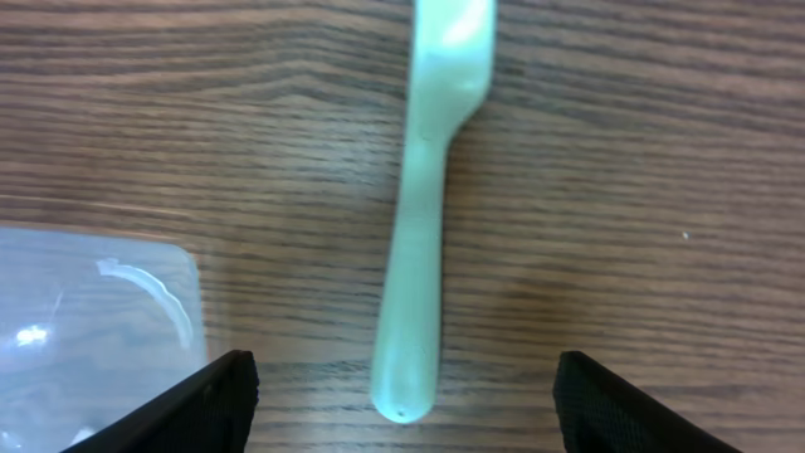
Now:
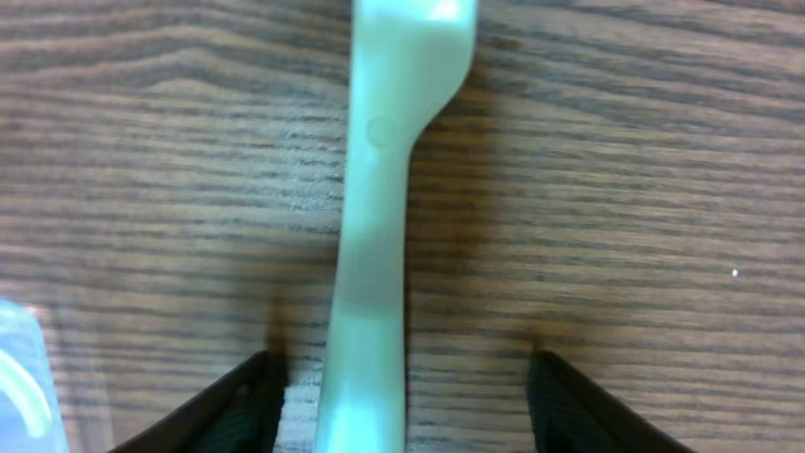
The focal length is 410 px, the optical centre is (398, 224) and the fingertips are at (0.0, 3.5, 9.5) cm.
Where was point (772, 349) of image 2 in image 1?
[717, 295]
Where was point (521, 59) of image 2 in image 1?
[525, 81]
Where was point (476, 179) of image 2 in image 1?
[493, 164]
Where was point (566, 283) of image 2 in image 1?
[559, 242]
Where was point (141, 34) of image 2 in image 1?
[269, 65]
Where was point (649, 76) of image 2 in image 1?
[615, 92]
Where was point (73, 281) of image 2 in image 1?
[212, 234]
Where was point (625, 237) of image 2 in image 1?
[602, 207]
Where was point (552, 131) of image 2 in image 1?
[548, 131]
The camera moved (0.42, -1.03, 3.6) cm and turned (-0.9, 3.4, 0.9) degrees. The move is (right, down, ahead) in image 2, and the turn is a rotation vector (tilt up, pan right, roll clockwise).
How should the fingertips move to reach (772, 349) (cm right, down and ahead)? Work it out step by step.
In image 1: (717, 295)
Lens distortion: small
Without the rotation = (717, 295) rotated by (0.9, -3.4, -0.9) degrees = (680, 281)
Disparity in x = 680 - 772 = -92 px
Pixels from centre = 680 - 398 = 282 px
Depth = (focal length * move right - pixels from centre * move ahead) / disparity = (410 * 0.42 - 282 * 3.6) / (-92) = (172.2 - 1015.2) / (-92) = -843 / (-92) = 9.2 cm
Right of the camera = (x - centre x) * depth / focal length = (772 - 398) * 9.2 / 410 = 8.4 cm
Down from the camera = (y - centre y) * depth / focal length = (349 - 224) * 9.2 / 410 = 2.8 cm
From the fingertips = (right, down, depth) - fingertips = (8.4, 2.8, 9.2) - (0.0, 3.5, 9.5) = (8.4, -0.7, -0.3) cm
If I closed now, would that point be between the fingertips? no
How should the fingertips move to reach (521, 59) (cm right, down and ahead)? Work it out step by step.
In image 1: (525, 81)
Lens distortion: small
Without the rotation = (525, 81) rotated by (0.9, -3.4, -0.9) degrees = (497, 74)
Disparity in x = 497 - 521 = -24 px
Pixels from centre = 497 - 398 = 99 px
Depth = (focal length * move right - pixels from centre * move ahead) / disparity = (410 * 0.42 - 99 * 3.6) / (-24) = (172.2 - 356.4) / (-24) = -184.2 / (-24) = 7.7 cm
Right of the camera = (x - centre x) * depth / focal length = (521 - 398) * 7.7 / 410 = 2.3 cm
Down from the camera = (y - centre y) * depth / focal length = (59 - 224) * 7.7 / 410 = -3.1 cm
From the fingertips = (right, down, depth) - fingertips = (2.3, -3.1, 7.7) - (0.0, 3.5, 9.5) = (2.3, -6.6, -1.8) cm
If I closed now, would that point be between the fingertips? no
